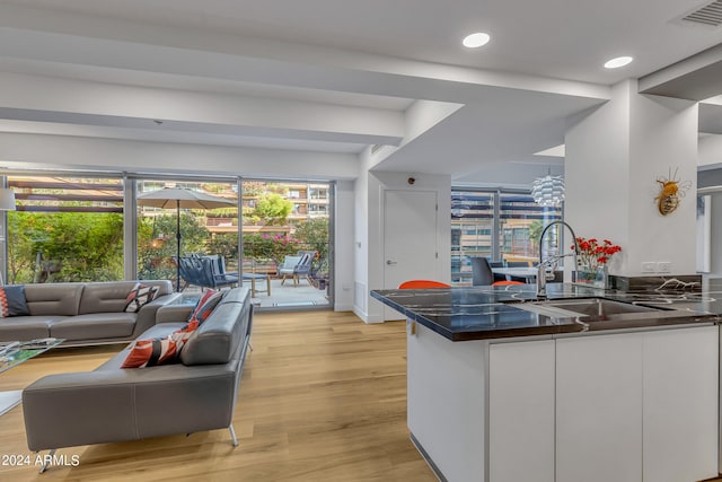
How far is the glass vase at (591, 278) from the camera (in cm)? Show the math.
Endpoints: (575, 277), (608, 277)
True size ≈ 25.7 cm
Size in pixels = 608 - 575 = 33 px
Focal length ≈ 340 px
Depth = focal length * true size / size in pixels = 340 * 25.7 / 33 = 264.8 cm
